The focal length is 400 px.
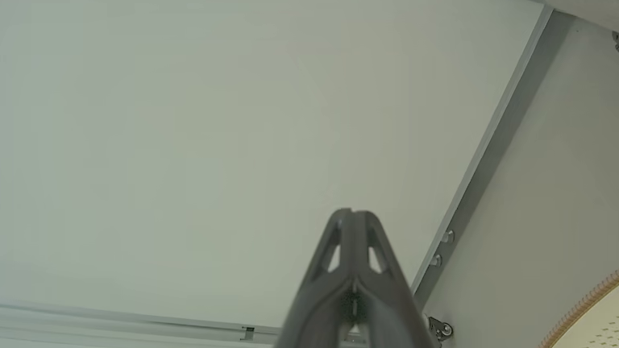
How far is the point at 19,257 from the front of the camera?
96.4cm

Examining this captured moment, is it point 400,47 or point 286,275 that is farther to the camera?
point 286,275

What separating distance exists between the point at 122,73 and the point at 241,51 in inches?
8.69

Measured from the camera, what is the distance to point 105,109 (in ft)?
2.568

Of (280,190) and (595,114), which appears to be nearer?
(595,114)

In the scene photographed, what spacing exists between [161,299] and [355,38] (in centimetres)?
80.4

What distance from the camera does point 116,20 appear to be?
27.72 inches

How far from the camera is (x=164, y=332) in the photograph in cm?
103.5

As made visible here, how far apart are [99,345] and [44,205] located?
1.151ft

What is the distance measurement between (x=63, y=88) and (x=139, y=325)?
0.618 metres

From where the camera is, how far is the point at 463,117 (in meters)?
0.793

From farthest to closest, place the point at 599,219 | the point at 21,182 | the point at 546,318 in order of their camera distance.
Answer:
the point at 21,182 > the point at 546,318 > the point at 599,219

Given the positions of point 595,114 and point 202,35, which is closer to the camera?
point 595,114

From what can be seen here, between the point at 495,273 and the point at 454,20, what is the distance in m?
0.518

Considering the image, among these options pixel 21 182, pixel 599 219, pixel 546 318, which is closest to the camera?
pixel 599 219

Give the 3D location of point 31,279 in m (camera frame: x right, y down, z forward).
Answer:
(-0.683, 0.262, 1.001)

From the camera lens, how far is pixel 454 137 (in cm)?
81.6

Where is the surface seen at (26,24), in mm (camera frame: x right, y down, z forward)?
(-482, -255, 704)

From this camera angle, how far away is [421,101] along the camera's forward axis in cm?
77.5

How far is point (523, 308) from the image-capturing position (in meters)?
0.704

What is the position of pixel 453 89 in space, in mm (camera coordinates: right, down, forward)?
(283, -166, 763)

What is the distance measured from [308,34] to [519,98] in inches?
17.73

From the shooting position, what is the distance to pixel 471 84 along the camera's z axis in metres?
0.758
